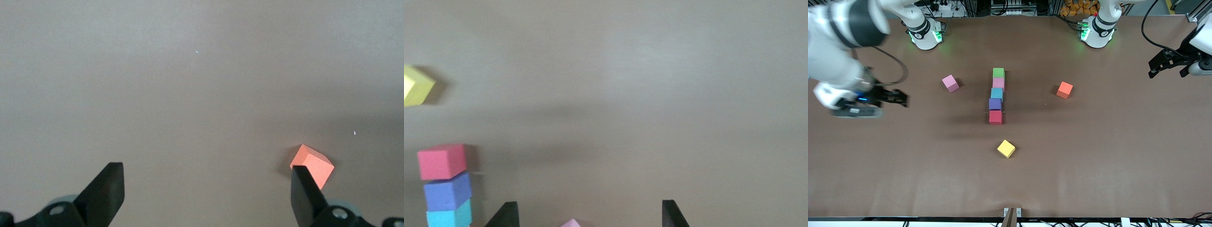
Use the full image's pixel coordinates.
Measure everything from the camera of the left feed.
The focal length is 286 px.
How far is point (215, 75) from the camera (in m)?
0.646
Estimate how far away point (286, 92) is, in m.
0.644
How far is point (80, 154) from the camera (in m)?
0.672
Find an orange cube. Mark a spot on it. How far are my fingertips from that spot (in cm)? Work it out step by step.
Where the fingertips would meet: at (208, 179), depth ~ 16.4 cm
Orange cube: at (315, 163), depth ~ 59.7 cm
Forward = object depth - fingertip depth = 59.7 - 16.4 = 43.3 cm
Right of the fingertips ~ 19.8 cm
Down from the fingertips ~ 13.0 cm
Straight-line distance = sqrt(forward**2 + right**2 + down**2) = sqrt(43.3**2 + 19.8**2 + 13.0**2) = 49.4 cm
